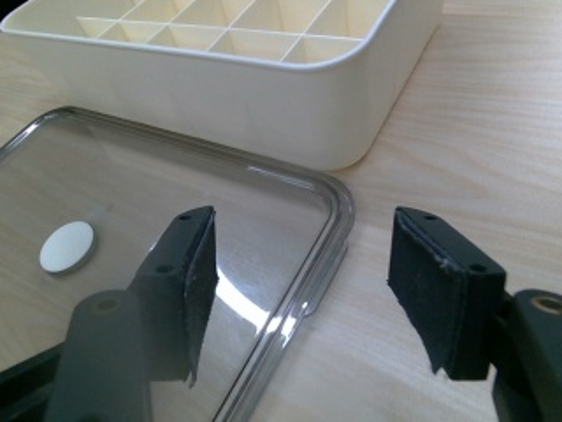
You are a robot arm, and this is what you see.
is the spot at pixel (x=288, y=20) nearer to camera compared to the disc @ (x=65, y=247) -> No.
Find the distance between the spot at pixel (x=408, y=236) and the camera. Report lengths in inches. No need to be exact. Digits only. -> 4
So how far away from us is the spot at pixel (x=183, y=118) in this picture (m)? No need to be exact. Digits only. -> 0.25
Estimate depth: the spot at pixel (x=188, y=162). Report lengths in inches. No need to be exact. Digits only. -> 10
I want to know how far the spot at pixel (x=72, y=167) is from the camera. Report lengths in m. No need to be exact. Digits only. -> 0.28
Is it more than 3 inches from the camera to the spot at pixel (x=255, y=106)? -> Yes.
